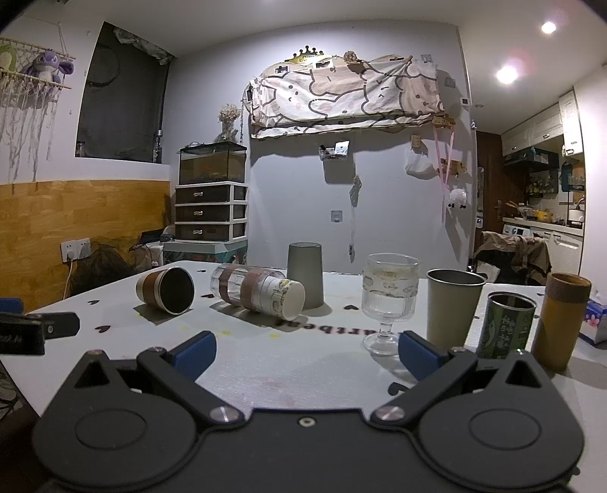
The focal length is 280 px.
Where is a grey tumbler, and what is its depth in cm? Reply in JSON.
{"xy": [304, 266], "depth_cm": 50.0}
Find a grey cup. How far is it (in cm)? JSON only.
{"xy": [454, 291], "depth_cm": 30.3}
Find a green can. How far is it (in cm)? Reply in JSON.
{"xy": [508, 315], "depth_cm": 27.1}
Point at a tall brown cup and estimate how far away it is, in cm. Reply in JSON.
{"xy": [167, 290], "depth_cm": 43.7}
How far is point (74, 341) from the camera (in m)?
0.30
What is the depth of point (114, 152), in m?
1.13
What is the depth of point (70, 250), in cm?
88.0
